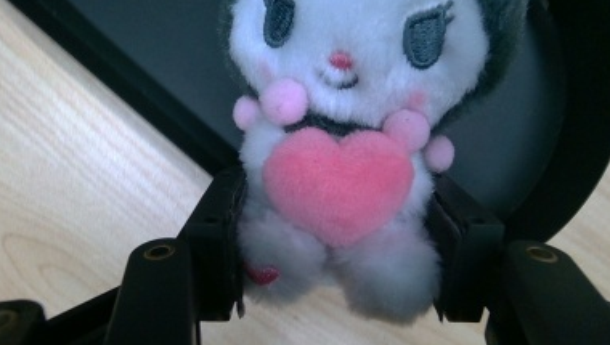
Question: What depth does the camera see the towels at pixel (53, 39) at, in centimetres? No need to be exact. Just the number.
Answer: Not in view

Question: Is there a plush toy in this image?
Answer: Yes

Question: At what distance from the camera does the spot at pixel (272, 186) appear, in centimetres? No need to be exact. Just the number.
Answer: 7

